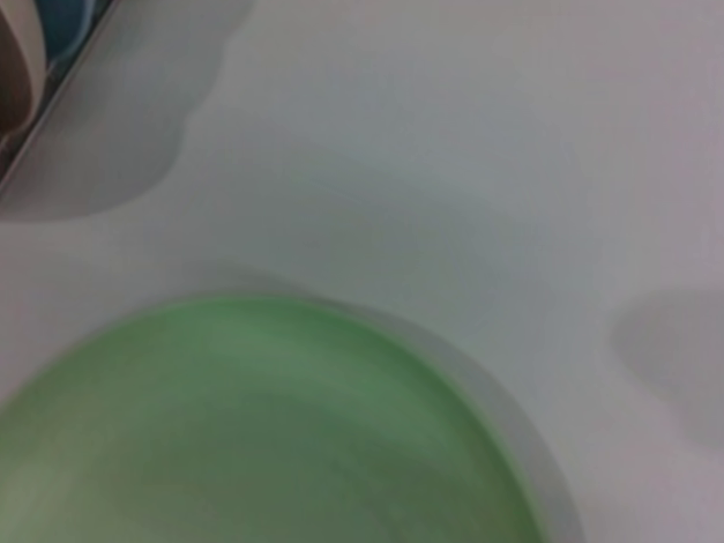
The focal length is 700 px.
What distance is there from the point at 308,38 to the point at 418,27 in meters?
0.046

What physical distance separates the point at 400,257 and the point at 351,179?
0.122 feet

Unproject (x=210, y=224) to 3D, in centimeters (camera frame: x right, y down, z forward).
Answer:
(-6.0, -1.9, 27.9)

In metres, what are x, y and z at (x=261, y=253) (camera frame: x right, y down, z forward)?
(-0.039, -0.007, 0.273)

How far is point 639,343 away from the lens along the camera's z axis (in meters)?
0.250

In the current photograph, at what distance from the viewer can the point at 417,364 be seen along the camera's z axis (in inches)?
10.00

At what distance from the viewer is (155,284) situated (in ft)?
0.908

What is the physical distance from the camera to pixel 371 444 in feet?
0.833

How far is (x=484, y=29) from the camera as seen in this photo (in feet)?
0.938

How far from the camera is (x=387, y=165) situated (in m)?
0.276

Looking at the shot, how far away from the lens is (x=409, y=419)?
253mm

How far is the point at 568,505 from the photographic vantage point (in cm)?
24.3

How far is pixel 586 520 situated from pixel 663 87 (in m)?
0.165

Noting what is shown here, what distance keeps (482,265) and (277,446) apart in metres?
0.101

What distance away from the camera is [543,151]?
271mm

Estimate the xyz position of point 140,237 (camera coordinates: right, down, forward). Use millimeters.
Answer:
(-88, -14, 281)

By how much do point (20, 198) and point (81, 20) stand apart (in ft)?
0.263

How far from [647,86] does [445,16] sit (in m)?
0.085
